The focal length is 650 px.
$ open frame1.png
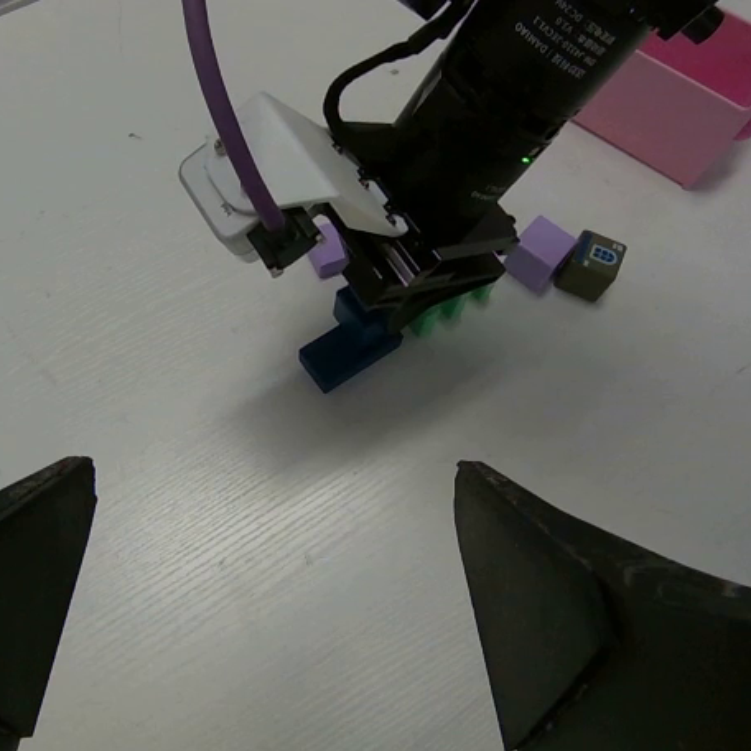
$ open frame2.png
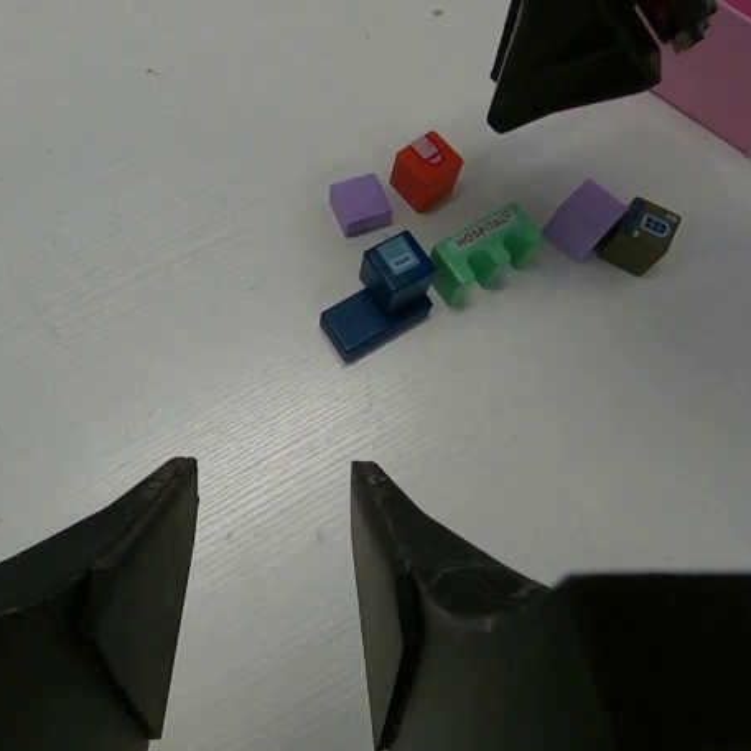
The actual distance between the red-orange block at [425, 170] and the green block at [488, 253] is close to 6 cm.
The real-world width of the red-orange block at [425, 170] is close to 4 cm.
